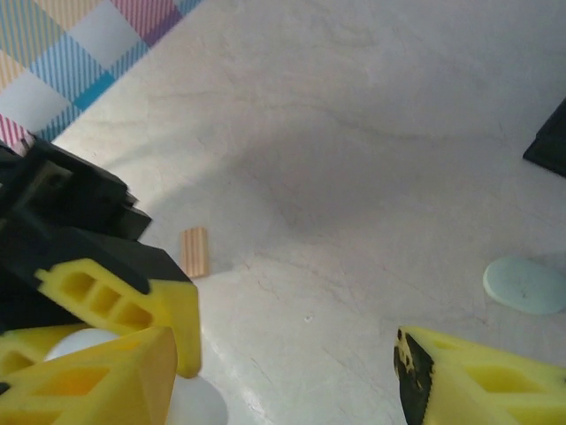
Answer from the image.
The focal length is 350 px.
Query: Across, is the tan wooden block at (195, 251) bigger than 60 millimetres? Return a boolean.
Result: False
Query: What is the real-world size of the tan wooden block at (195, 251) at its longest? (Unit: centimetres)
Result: 6.2 centimetres
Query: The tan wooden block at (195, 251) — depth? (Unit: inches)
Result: 16.1 inches
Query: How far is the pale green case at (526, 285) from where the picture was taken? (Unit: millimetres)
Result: 284 millimetres
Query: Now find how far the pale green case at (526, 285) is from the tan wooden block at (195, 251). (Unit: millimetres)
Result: 328 millimetres
